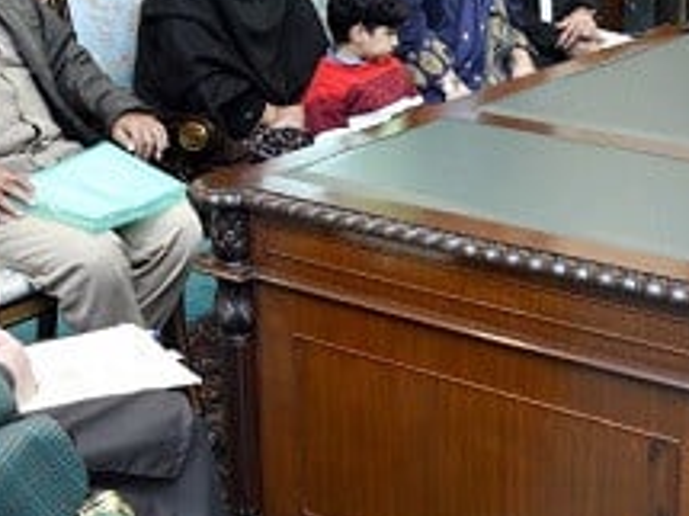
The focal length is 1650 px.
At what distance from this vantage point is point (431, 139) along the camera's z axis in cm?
271

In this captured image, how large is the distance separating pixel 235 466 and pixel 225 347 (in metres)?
0.21

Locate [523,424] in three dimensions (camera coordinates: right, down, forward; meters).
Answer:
(0.25, 0.23, 2.27)

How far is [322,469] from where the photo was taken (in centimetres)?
256

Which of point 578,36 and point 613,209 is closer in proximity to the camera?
point 613,209

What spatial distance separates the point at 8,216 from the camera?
315 cm

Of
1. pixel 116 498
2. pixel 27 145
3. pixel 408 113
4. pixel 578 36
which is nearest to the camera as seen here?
pixel 116 498

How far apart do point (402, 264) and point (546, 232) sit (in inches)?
8.6

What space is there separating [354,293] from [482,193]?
9.1 inches

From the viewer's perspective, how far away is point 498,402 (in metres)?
2.29

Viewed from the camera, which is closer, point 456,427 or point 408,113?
point 456,427

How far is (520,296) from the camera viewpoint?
7.19 ft

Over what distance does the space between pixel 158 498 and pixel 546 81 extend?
1266mm

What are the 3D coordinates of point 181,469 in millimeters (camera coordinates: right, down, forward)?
(-203, 268, 2200)

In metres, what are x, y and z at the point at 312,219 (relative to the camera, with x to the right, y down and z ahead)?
(-0.04, -0.06, 2.38)

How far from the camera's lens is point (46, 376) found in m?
2.23

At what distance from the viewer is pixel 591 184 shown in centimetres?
243

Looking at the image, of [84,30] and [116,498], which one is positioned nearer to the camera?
[116,498]

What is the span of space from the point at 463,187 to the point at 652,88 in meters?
0.78

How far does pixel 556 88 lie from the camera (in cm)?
306

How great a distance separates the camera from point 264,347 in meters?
2.56

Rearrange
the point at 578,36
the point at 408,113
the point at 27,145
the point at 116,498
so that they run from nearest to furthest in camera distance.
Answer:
1. the point at 116,498
2. the point at 408,113
3. the point at 27,145
4. the point at 578,36

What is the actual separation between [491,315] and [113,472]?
0.52 meters
